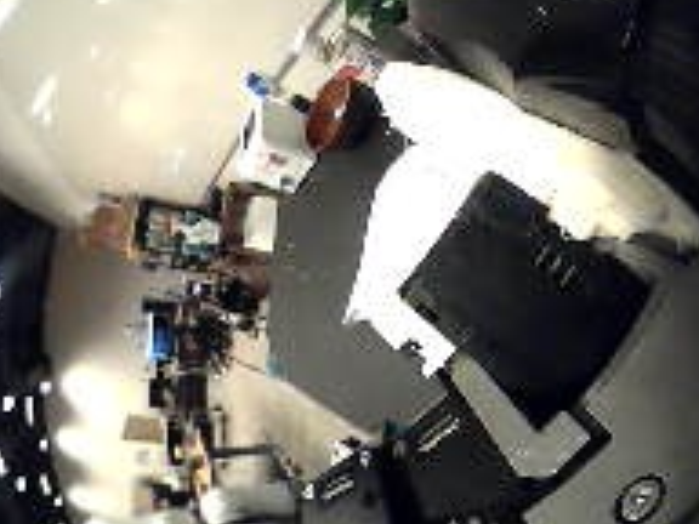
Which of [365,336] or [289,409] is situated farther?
[289,409]

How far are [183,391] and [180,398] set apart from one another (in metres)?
0.167

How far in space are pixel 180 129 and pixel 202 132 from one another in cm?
10.7

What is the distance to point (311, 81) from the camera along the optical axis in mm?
788

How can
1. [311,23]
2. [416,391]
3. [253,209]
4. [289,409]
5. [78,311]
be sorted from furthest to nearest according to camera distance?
1. [78,311]
2. [289,409]
3. [253,209]
4. [311,23]
5. [416,391]

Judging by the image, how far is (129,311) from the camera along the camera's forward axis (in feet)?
14.784

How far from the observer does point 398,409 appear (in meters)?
0.427

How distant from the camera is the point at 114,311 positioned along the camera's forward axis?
433.4cm

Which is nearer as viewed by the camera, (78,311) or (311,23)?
(311,23)

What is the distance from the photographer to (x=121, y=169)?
1.392m

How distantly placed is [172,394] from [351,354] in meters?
6.137

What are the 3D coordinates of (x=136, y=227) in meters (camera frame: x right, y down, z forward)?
(-1.789, -0.216, 1.934)

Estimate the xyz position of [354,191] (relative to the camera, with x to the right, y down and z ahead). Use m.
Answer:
(0.014, -0.152, 0.586)

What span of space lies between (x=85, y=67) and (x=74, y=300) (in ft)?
18.563

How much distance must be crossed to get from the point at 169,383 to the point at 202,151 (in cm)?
561.3

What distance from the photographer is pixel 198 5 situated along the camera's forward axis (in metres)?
0.454

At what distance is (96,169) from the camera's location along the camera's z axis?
137.3cm

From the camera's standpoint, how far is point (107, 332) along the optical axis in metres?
4.233

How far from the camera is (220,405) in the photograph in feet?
14.683

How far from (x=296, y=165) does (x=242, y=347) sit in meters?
3.641

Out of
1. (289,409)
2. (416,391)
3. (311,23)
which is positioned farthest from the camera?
(289,409)

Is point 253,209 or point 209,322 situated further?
point 209,322

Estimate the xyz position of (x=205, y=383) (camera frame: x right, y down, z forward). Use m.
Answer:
(-2.808, 2.602, 5.090)
